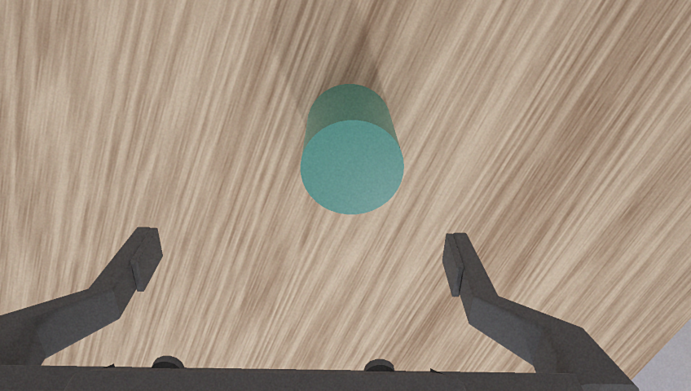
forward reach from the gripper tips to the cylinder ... 57 mm
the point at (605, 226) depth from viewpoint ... 263 mm
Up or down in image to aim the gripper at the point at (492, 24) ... Up
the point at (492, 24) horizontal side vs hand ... Right
